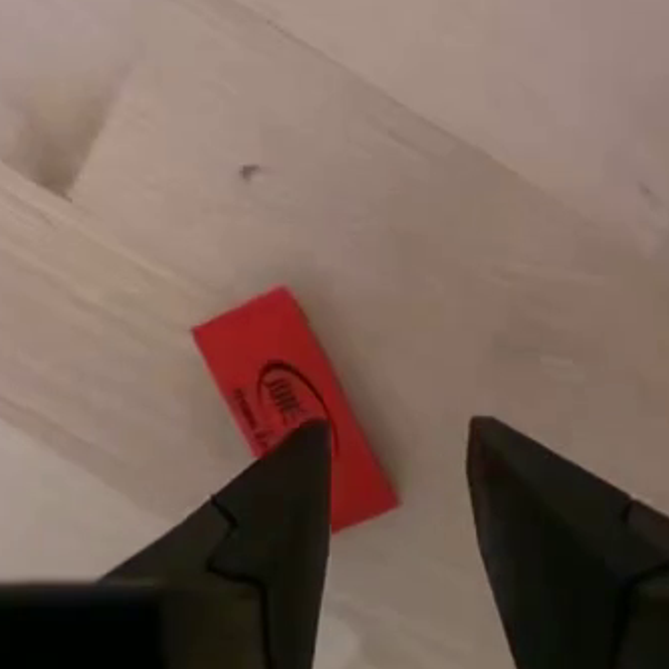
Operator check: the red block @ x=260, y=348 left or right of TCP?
Left.
